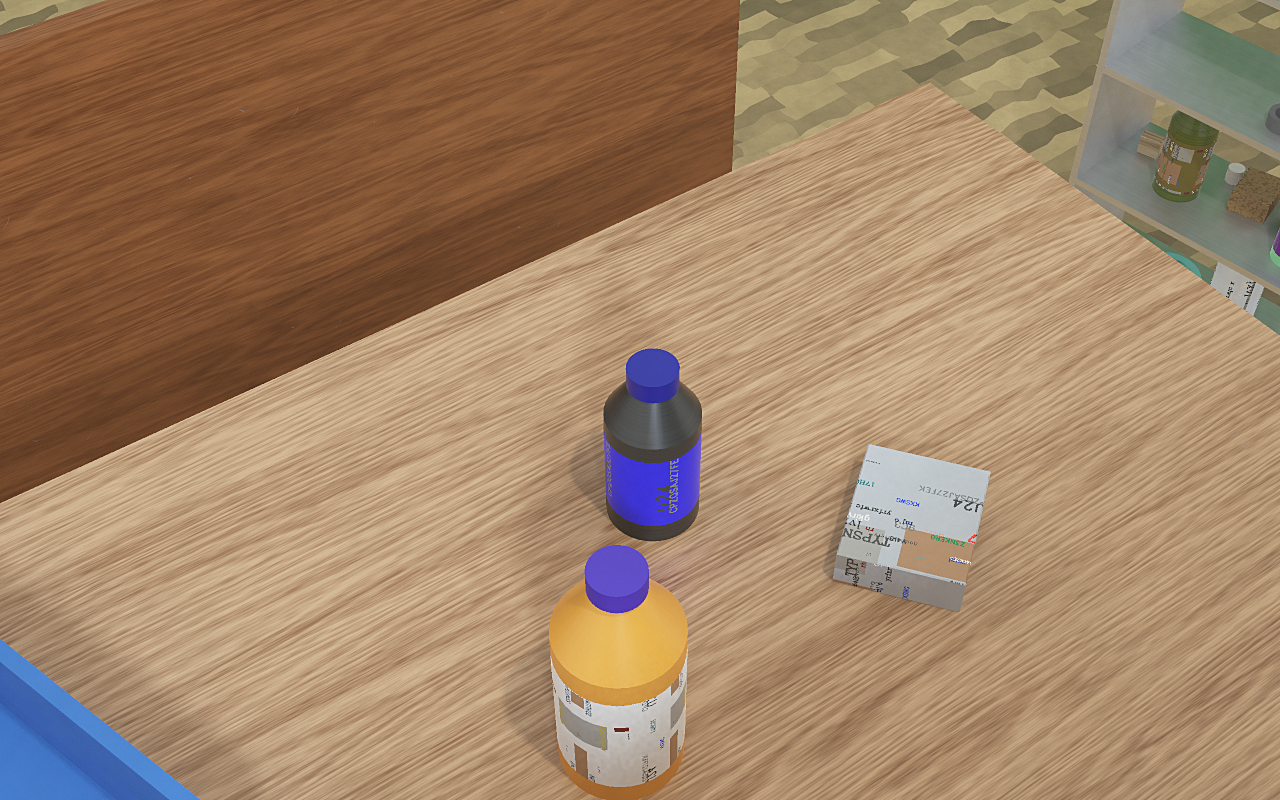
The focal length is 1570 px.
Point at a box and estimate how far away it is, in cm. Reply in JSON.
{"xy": [912, 527], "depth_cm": 91.1}
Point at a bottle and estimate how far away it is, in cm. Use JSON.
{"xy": [652, 449], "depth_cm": 87.8}
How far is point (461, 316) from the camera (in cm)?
107.2
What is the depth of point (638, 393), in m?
0.867
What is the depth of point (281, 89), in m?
1.216
